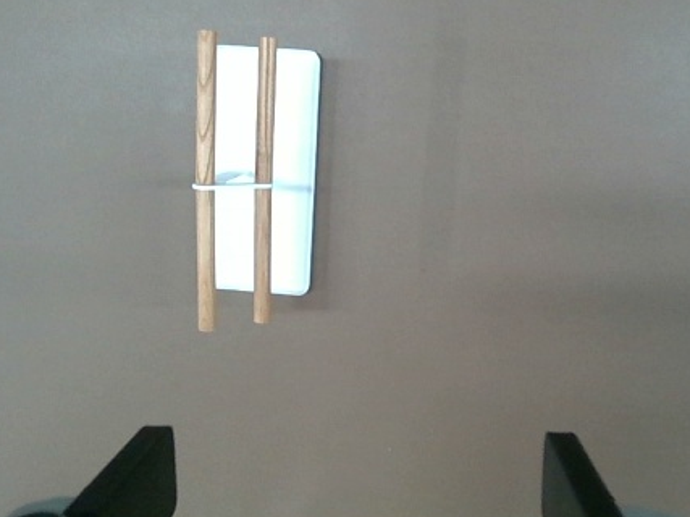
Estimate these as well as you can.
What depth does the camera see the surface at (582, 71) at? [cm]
approx. 56.5 centimetres

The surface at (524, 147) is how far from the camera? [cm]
approx. 58.8 centimetres

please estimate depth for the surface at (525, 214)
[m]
approx. 0.601 metres

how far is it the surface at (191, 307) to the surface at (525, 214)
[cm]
approx. 35.5 centimetres

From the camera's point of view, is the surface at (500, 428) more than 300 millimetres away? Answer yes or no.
yes

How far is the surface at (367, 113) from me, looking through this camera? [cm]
approx. 60.2 centimetres

